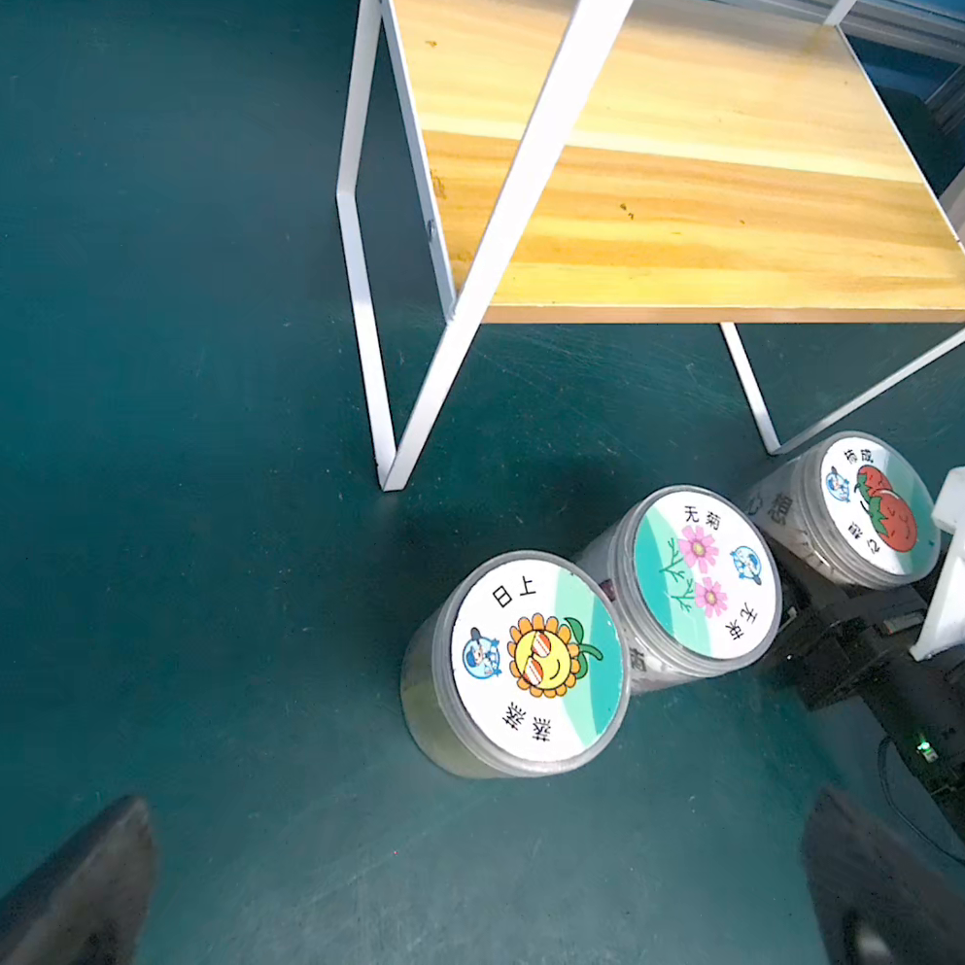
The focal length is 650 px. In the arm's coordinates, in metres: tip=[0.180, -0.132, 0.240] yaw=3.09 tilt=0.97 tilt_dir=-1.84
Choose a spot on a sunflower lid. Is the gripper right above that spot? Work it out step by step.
Sunflower lid: at (539, 679)
Going straight down, the gripper lands at: (326, 777)
Offset right in the image ≈ 0.070 m
Offset up in the image ≈ 0.032 m
Image right, in the arm's axes = (cos(yaw), sin(yaw)) = (cos(3.09), sin(3.09)) = (-0.999, 0.052)
Image up, in the arm's axes = (-sin(yaw), cos(yaw)) = (-0.052, -0.999)
Move = offset right × image right + offset up × image up = 0.070 × (-0.999, 0.052) + 0.032 × (-0.052, -0.999) = (-0.072, -0.028) m
Target = tip + move = (0.180, -0.132) + (-0.072, -0.028) = (0.108, -0.160) m
Length of the move = √((-0.072)² + (-0.028)²) = 0.077 m
Lined up (within 0.02 m)? 0.077 ≥ 0.02, so no
